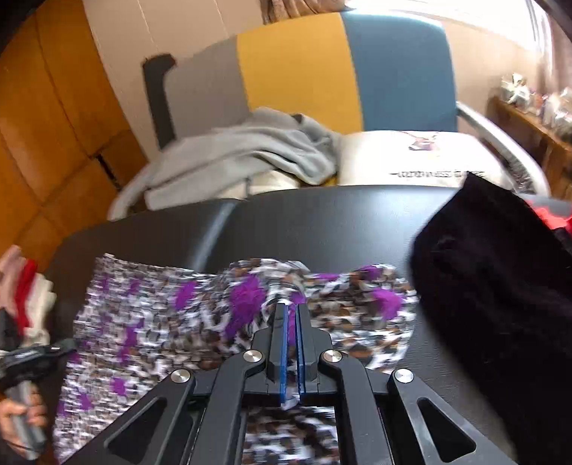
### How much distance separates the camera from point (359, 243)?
24.0 cm.

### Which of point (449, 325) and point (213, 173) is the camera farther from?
Point (213, 173).

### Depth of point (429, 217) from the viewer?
24.2 cm.

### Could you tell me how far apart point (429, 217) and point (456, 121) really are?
68.9 cm.

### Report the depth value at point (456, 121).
59.9 cm.

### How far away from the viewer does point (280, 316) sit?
10.0 cm.

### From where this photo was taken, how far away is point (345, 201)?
29.4 cm.

